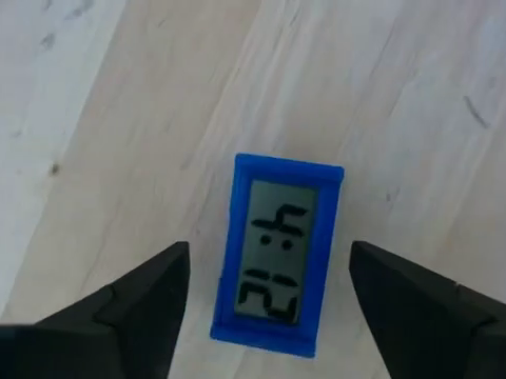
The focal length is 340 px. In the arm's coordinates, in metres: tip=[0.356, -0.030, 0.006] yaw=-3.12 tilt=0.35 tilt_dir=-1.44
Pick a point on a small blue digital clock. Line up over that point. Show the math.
Small blue digital clock: pixel (281, 215)
Going straight down, the gripper lands at: (268, 252)
Offset right in the picture ~ 0.004 m
Offset up in the picture ~ 0.012 m
Picture right, in the arm's axes = (cos(yaw), sin(yaw)) = (cos(-3.12), sin(-3.12)) = (-1.000, -0.022)
Picture up, in the arm's axes = (-sin(yaw), cos(yaw)) = (0.022, -1.000)
Move = offset right * picture right + offset up * picture up = 0.004 * (-1.000, -0.022) + 0.012 * (0.022, -1.000) = (-0.004, -0.012) m
Goal = tip + move = (0.356, -0.030) + (-0.004, -0.012) = (0.352, -0.042) m
Length of the move = sqrt((-0.004)**2 + (-0.012)**2) = 0.013 m
Already lined up (within 0.02 m)? 0.013 < 0.02, so yes
